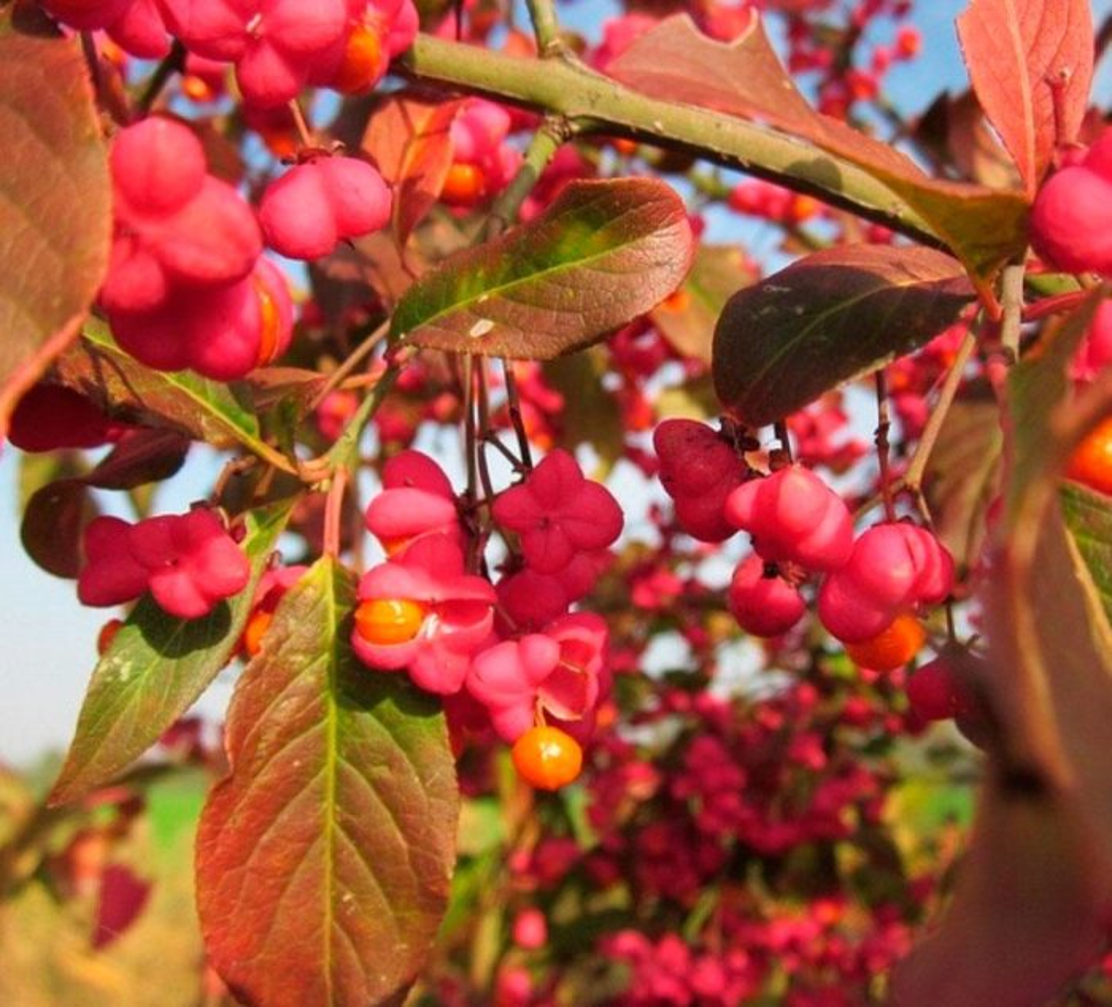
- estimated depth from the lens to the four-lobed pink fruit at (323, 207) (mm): 199
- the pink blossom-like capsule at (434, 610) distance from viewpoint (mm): 201
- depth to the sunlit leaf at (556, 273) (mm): 200
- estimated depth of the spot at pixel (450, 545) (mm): 206
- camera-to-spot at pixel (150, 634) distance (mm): 205
